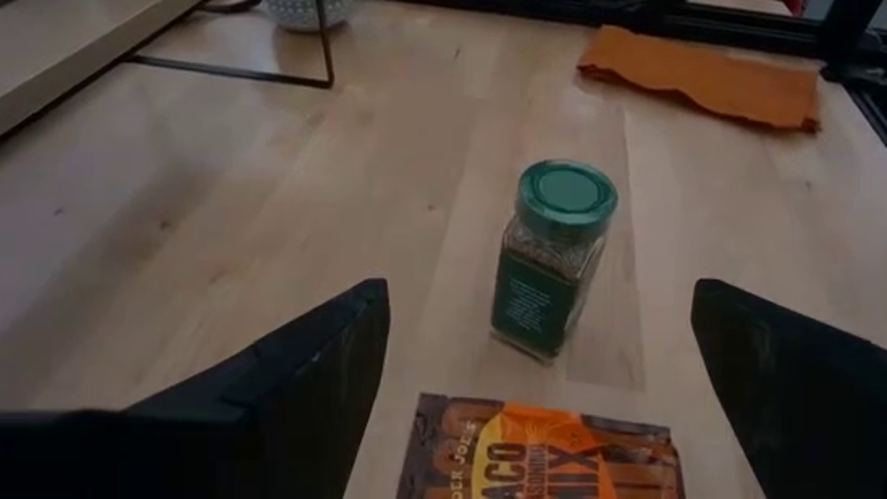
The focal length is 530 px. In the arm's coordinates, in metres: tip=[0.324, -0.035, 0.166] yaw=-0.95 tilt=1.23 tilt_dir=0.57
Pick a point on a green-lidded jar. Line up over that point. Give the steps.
Green-lidded jar: pixel (550, 259)
Spot straight below the gripper: below the picture
Gap right in the picture ≈ 0.025 m
Gap up in the picture ≈ 0.098 m
Picture right, in the arm's axes = (cos(yaw), sin(yaw)) = (cos(-0.95), sin(-0.95)) = (0.582, -0.813)
Picture up, in the arm's axes = (-sin(yaw), cos(yaw)) = (0.813, 0.582)
Move = gap right × picture right + gap up × picture up = 0.025 × (0.582, -0.813) + 0.098 × (0.813, 0.582) = (0.094, 0.037) m
New position = tip + move = (0.324, -0.035) + (0.094, 0.037) = (0.418, 0.002) m
Distance to move = √(0.094² + 0.037²) = 0.101 m
Already lined up (within 0.02 m)? 0.101 ≥ 0.02, so no
